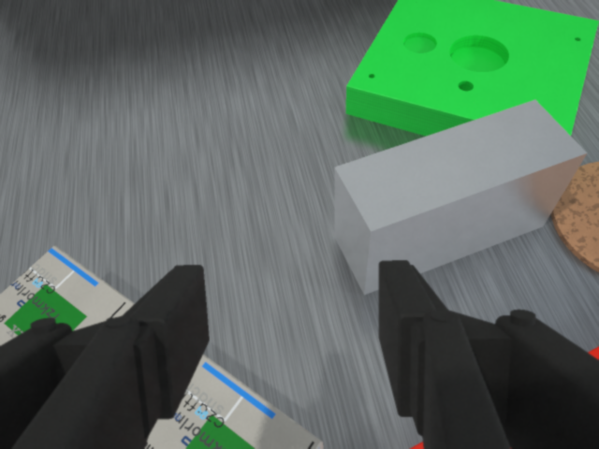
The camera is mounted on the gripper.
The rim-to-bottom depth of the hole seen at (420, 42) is 4 mm.
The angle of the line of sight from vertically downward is 34°.
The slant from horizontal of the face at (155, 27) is 0°.
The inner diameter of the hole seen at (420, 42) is 24 mm.
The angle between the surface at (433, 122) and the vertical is 0°.
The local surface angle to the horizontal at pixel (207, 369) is 0°.
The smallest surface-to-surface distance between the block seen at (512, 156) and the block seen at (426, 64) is 16 mm.
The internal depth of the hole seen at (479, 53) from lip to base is 10 mm.
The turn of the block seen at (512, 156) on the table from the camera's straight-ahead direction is 74°.
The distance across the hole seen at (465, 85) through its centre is 10 mm.
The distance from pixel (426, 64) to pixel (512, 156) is 132 mm.
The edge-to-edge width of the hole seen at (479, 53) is 42 mm.
